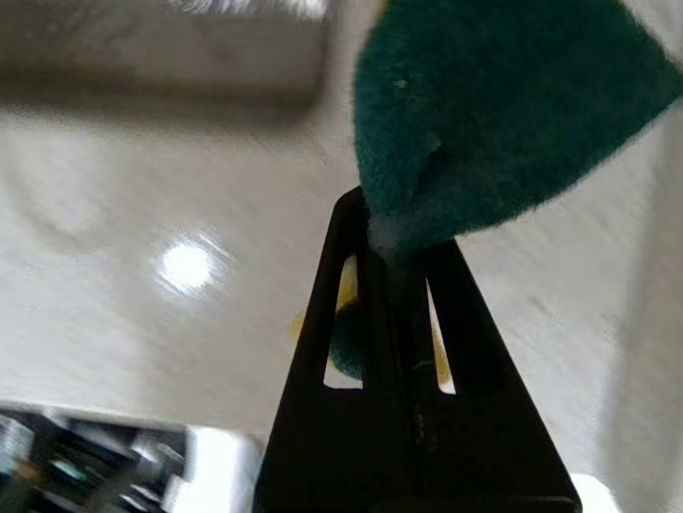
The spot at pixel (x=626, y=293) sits 18 centimeters from the camera.
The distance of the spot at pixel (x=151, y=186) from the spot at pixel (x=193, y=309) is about 4 centimeters.
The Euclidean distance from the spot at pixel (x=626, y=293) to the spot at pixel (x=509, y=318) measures 4 centimeters.
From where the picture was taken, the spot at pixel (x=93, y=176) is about 19 centimeters away.
